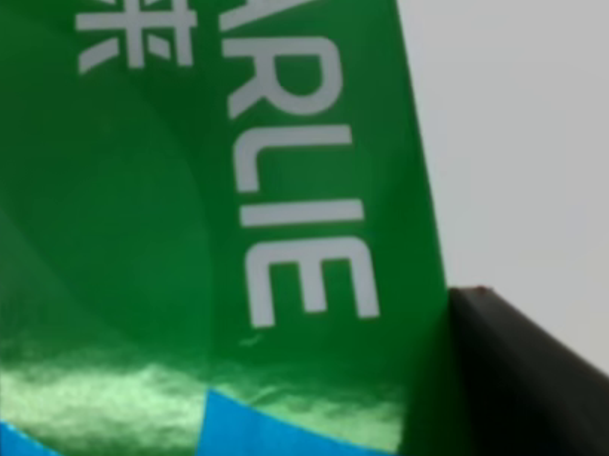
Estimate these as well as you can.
Q1. How far is the surface at 168,327 from me, looking through this camera? (Unit: cm) Answer in JSON.
A1. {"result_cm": 10.2}

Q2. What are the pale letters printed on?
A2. On the green package

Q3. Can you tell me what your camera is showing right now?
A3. I see a close-up of a shiny green package with white lettering and some blue at the bottom, against a plain pale background, with a dark blurry shape at the lower right.

Q4. What's the 3D distance the carton at pixel 195,167 to the surface at 599,324? (Unit: cm) Answer in JSON.
A4. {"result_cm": 12.9}

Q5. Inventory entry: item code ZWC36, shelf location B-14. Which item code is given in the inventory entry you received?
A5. The item code is ZWC36.

Q6. I need to know if the surface at 158,149 is closer than 23 cm to the camera. Answer in JSON.
A6. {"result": true}

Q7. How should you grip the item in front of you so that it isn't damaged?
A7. Grip it gently by its opposite sides, without squeezing hard enough to crush it.

Q8. Please determine how far apart the surface at 321,403 and the surface at 168,327 are. (Unit: cm) Answer in JSON.
A8. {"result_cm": 1.9}

